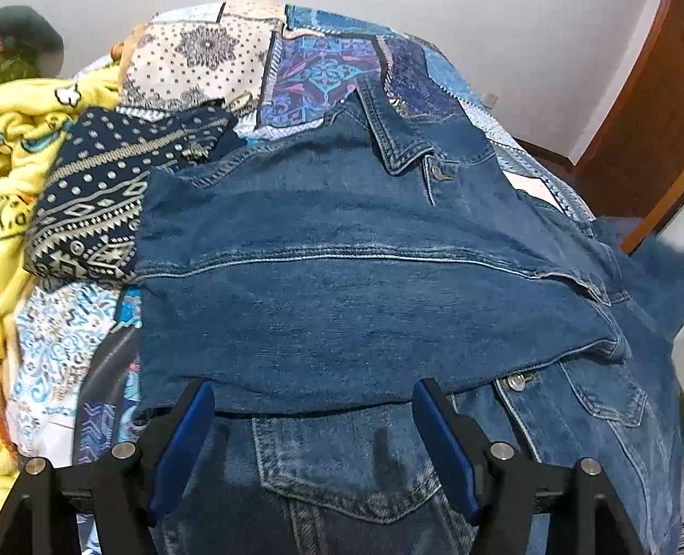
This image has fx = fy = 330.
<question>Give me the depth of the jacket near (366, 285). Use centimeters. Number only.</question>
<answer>21.4</answer>
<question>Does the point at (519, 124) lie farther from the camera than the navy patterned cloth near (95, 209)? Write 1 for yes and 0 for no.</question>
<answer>1</answer>
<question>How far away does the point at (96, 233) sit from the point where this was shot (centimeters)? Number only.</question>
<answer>22.3</answer>
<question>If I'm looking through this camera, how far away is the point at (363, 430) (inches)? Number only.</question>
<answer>6.2</answer>
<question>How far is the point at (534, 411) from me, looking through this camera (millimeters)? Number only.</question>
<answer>172</answer>
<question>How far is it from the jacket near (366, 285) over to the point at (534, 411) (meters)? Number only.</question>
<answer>0.137</answer>
